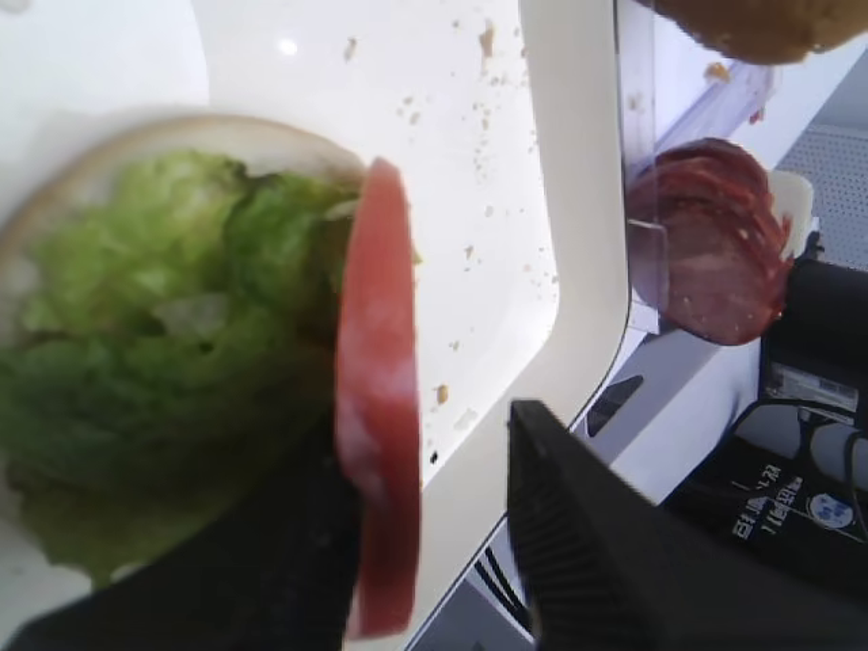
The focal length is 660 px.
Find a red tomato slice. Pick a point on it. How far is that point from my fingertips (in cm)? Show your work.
Where the fingertips would meet: at (441, 446), depth ≈ 12.1 cm
Red tomato slice: at (377, 392), depth ≈ 9.3 cm
Ahead = object depth - fingertip depth = 9.3 - 12.1 = -2.8 cm
Right of the fingertips ≈ -0.9 cm
Down from the fingertips ≈ -1.4 cm
Total distance = sqrt(ahead^2 + right^2 + down^2) = sqrt((-2.8)^2 + (-0.9)^2 + (-1.4)^2) = 3.3 cm
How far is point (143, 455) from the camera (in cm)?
11.0
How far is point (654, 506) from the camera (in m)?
0.081
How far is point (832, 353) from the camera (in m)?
0.389
